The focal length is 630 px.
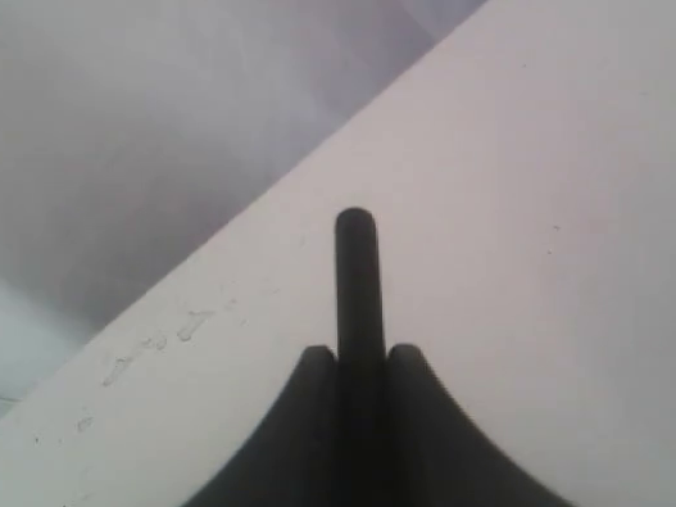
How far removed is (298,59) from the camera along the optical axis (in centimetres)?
31.5

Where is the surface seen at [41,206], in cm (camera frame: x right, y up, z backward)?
(-16.2, 2.6, -35.0)

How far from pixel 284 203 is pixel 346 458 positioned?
15.6 cm

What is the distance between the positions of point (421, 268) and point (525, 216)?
36 millimetres

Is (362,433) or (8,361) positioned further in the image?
(8,361)

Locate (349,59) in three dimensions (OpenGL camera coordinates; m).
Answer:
(0.006, 0.100, -0.322)

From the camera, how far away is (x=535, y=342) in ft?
0.552

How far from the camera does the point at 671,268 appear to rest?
0.153 meters

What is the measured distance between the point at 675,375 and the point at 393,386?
0.081 metres

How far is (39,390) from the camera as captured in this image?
31.9 cm

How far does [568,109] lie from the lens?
186 millimetres

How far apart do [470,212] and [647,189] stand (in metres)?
0.051

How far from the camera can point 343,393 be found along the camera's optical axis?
0.112m

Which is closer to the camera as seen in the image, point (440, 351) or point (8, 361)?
point (440, 351)

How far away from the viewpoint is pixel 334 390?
10.3 centimetres

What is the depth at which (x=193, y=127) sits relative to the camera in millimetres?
332

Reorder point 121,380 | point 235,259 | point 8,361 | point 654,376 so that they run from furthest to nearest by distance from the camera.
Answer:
point 8,361 → point 121,380 → point 235,259 → point 654,376

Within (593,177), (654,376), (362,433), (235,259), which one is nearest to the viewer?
(362,433)

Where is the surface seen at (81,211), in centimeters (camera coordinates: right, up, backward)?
(-14.4, 2.4, -35.9)

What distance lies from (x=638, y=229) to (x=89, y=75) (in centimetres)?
24.7

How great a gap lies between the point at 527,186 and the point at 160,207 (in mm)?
245

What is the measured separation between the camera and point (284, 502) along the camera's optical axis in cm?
7.2

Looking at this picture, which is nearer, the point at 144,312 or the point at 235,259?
the point at 235,259
